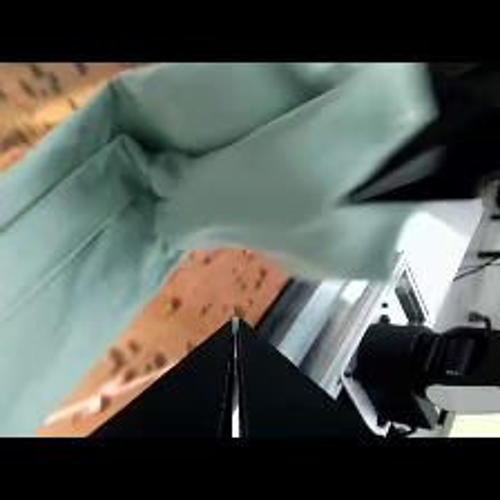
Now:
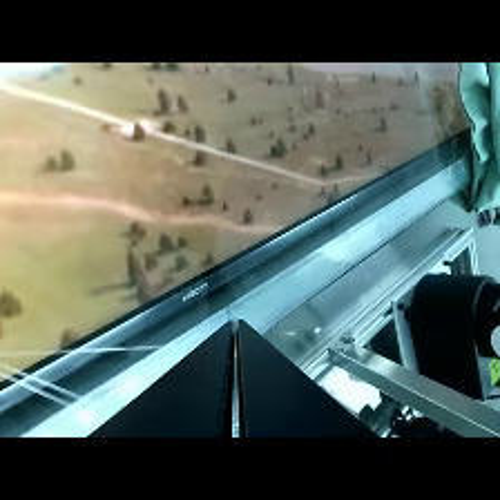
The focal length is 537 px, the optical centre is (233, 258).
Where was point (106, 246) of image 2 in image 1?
out of view
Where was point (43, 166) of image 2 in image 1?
out of view
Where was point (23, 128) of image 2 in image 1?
out of view
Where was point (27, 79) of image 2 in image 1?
out of view
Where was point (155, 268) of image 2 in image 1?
out of view
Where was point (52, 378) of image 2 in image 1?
out of view
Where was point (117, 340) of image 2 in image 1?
out of view
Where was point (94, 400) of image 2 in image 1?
out of view
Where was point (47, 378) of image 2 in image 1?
out of view
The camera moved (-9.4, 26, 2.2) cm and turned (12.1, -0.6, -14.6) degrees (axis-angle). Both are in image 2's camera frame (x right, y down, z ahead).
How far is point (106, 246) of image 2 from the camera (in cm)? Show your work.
Match in image 1: out of view, so can't triangulate
Estimated depth ≈ 35.3 cm
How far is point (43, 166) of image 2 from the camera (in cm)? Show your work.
Match in image 1: out of view, so can't triangulate
Estimated depth ≈ 32.0 cm
